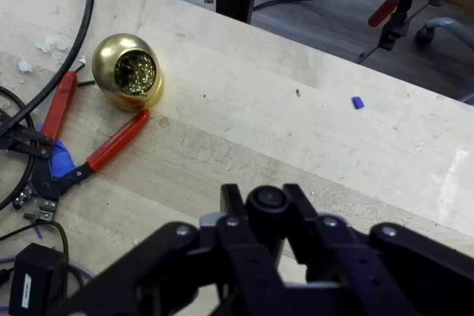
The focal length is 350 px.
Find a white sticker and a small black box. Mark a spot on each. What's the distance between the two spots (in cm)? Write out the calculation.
White sticker: at (27, 291), depth ≈ 32.8 cm
Small black box: at (40, 271), depth ≈ 32.2 cm
Difference across the image ≈ 2.6 cm
Depth difference = 32.8 - 32.2 = 0.6 cm
Straight-line distance = √(difference across the image² + depth difference²) = √(2.6² + 0.6²) = 2.7 cm
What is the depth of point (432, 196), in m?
0.369
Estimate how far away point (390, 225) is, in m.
0.122
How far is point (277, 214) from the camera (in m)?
0.142
